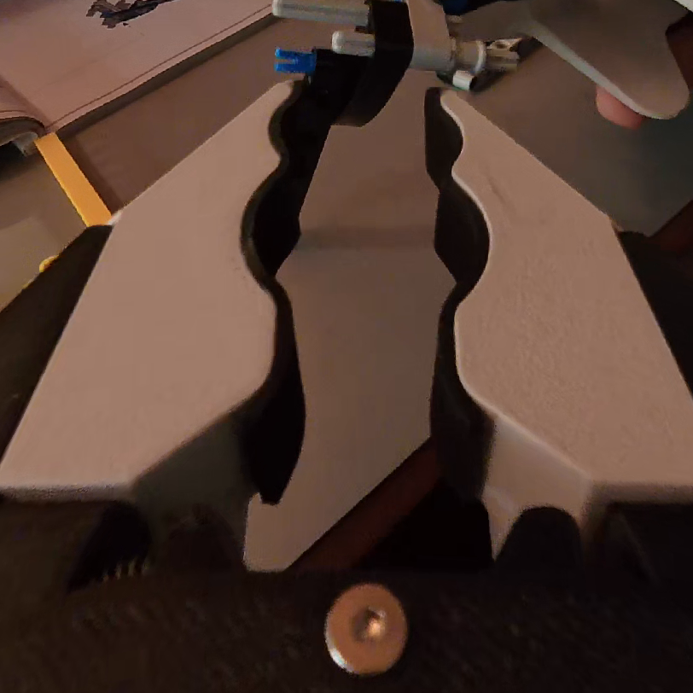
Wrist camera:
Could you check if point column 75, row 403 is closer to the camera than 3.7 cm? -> No
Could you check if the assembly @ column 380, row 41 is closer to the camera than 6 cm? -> No
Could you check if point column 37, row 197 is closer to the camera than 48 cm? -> Yes
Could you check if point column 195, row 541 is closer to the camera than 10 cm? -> Yes
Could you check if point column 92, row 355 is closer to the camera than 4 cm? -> No
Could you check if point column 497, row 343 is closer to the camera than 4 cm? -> No
